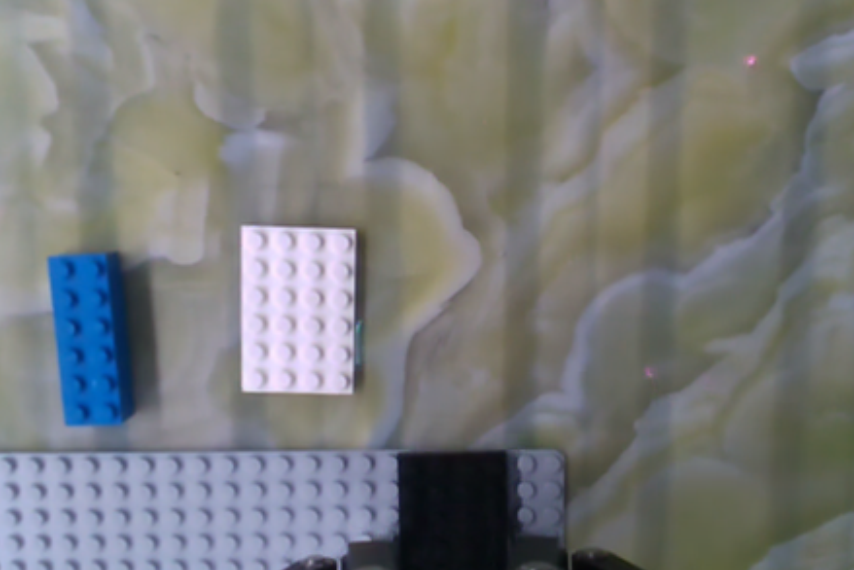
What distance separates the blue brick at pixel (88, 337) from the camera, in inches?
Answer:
9.5in.
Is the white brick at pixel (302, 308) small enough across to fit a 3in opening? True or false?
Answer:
True.
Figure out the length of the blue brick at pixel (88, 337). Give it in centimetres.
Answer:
4.8cm.
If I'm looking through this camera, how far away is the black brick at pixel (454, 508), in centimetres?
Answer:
24.2cm.
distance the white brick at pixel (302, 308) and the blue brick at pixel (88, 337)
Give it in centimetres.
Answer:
5.8cm.
